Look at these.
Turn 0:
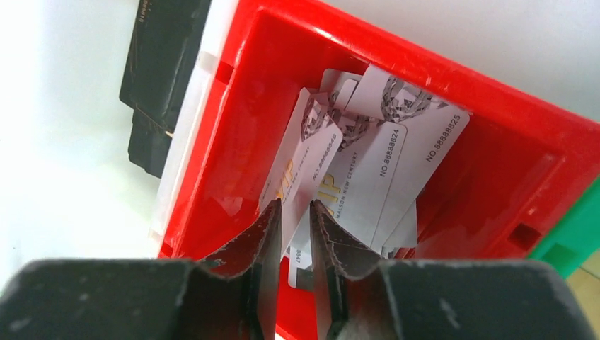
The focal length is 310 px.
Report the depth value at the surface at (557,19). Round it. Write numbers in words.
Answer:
thirteen centimetres
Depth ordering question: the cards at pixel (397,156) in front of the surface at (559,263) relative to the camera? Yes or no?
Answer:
no
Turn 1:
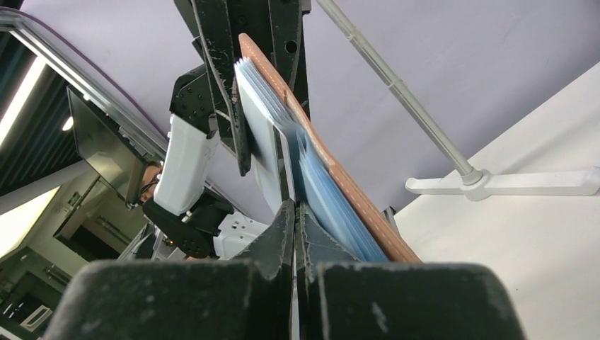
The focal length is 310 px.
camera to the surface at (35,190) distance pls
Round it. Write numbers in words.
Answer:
three hundred eighty-eight centimetres
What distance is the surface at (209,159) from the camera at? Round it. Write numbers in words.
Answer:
forty-two centimetres
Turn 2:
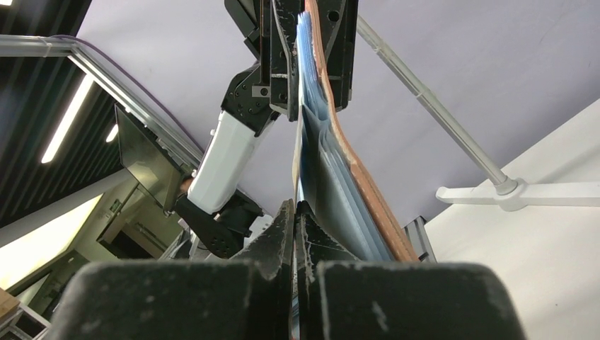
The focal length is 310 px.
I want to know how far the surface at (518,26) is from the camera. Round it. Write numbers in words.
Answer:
fifty-seven centimetres
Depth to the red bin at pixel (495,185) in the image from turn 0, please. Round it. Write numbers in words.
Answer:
eleven centimetres
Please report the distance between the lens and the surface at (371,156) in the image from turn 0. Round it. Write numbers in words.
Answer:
sixteen centimetres
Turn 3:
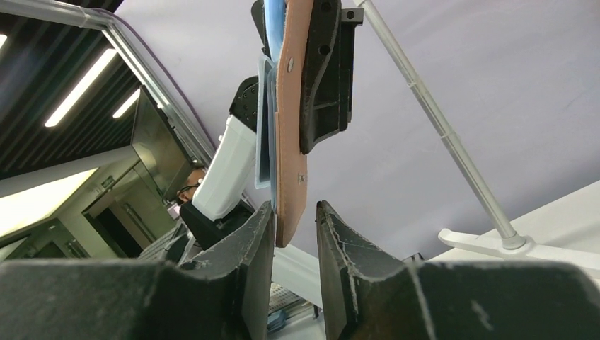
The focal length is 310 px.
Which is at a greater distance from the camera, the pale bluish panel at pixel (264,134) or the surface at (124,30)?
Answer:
the surface at (124,30)
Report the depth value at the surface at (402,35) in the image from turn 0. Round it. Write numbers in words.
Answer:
sixteen centimetres
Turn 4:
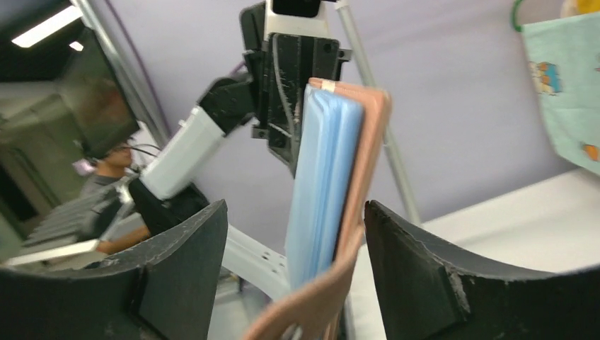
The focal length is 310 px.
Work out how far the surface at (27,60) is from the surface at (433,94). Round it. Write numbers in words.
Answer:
four hundred sixty-one centimetres
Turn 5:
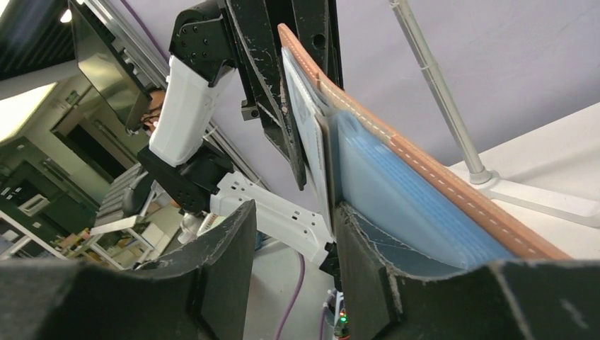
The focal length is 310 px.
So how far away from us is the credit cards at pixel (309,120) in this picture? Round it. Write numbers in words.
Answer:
thirteen centimetres
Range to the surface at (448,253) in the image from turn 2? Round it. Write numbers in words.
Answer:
fifty-eight centimetres
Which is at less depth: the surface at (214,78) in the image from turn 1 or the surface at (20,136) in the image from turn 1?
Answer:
the surface at (214,78) in the image from turn 1
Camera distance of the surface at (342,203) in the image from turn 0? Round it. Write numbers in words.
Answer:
seventeen centimetres
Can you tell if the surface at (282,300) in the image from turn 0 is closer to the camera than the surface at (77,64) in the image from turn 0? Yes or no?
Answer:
yes
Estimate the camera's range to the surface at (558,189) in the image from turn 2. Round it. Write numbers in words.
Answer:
forty-six centimetres
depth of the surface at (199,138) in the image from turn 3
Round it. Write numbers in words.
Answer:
seventy-eight centimetres
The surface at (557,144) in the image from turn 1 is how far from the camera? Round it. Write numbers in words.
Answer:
forty-nine centimetres
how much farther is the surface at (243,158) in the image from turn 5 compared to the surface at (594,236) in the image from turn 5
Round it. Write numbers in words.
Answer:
forty-two centimetres
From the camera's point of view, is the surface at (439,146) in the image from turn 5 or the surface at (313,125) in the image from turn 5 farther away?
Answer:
the surface at (439,146) in the image from turn 5
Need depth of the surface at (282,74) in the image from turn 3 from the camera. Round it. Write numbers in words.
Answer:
thirteen centimetres
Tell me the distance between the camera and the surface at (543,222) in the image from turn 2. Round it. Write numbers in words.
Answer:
forty-six centimetres
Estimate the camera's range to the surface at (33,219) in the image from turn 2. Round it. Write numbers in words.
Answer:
three hundred eighty-four centimetres
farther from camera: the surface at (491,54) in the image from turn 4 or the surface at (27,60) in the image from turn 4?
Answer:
the surface at (27,60) in the image from turn 4
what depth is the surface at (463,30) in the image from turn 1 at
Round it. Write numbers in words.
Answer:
sixty centimetres
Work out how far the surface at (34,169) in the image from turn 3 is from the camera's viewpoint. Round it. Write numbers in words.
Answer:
three hundred seventy-one centimetres
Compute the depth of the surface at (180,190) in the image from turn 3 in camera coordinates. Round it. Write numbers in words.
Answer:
seventy-six centimetres
